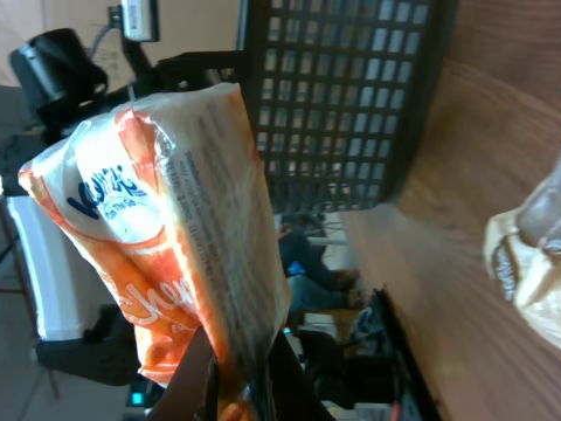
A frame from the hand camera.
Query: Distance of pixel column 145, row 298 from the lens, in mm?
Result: 93 millimetres
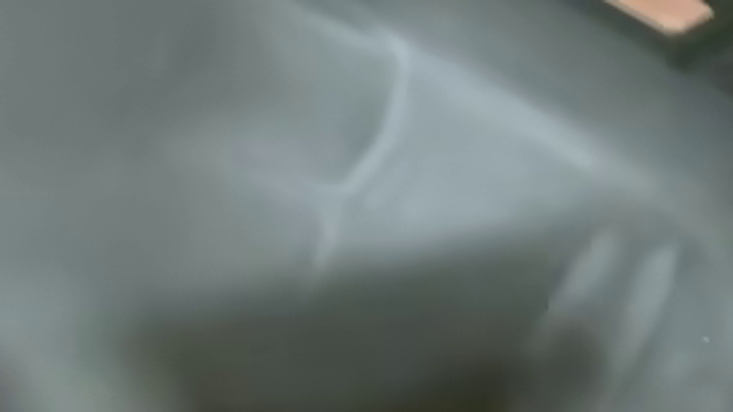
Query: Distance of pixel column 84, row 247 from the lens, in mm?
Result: 139 millimetres
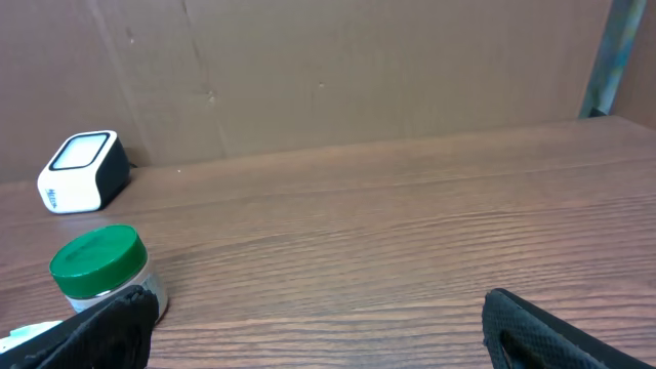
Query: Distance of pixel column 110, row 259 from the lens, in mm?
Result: 261 millimetres
